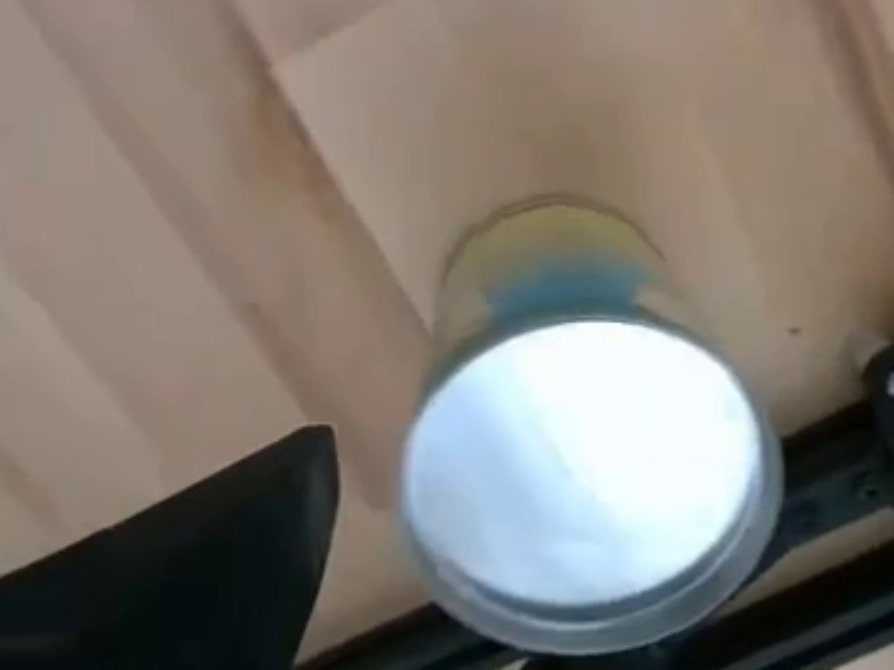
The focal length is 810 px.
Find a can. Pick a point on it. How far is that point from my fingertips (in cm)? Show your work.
Where the fingertips would meet: pixel (626, 456), depth ≈ 10.9 cm
Can: pixel (592, 490), depth ≈ 13.6 cm
Forward = object depth − fingertip depth = 13.6 − 10.9 = 2.7 cm
Right of the fingertips ≈ -0.3 cm
Down from the fingertips ≈ 1.0 cm
Distance = √(forward² + right² + down²) = √(2.7² + (-0.3)² + 1.0²) = 2.9 cm
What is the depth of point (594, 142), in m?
0.217
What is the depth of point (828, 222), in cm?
22.8
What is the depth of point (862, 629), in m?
0.253
